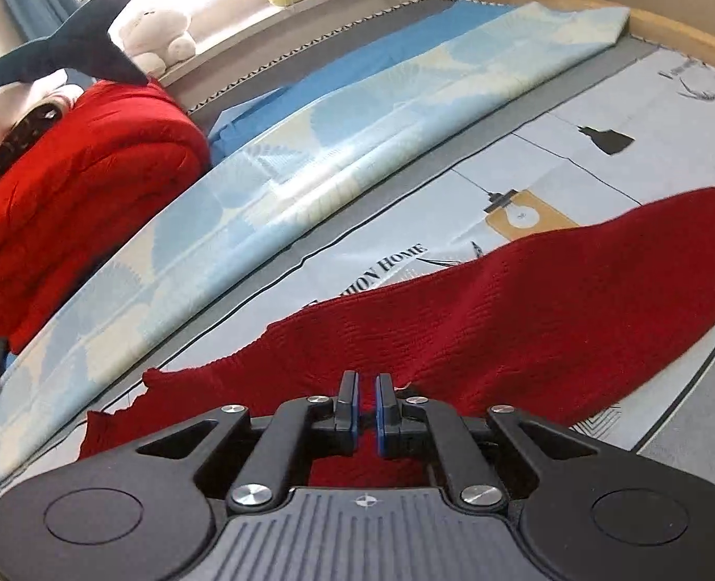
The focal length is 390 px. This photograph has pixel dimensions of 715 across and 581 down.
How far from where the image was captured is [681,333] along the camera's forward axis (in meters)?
0.214

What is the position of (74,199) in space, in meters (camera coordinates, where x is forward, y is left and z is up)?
(0.485, 0.445, 0.143)

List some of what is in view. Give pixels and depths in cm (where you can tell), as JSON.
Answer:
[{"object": "folded light blue patterned blanket", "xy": [268, 191], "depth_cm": 50.5}, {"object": "bright red folded quilt", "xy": [70, 191], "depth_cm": 47.3}, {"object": "shark toy", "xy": [59, 50]}]

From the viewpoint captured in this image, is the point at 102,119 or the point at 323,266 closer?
the point at 323,266

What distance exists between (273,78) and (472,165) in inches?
26.07

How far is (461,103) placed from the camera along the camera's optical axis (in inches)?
18.43

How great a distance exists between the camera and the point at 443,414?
0.090 meters

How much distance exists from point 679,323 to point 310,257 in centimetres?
35.0

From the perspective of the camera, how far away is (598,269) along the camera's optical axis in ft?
0.879

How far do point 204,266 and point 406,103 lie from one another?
0.364 metres

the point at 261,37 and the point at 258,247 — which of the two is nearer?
the point at 258,247

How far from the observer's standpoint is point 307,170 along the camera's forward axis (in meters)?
0.503

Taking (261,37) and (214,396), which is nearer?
(214,396)

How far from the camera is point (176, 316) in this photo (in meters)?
0.418

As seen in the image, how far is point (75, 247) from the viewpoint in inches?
21.46

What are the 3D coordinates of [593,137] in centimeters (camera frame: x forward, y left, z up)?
(36.7, -27.0, 17.8)

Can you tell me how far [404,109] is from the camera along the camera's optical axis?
51.7 cm

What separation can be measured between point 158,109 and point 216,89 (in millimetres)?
469
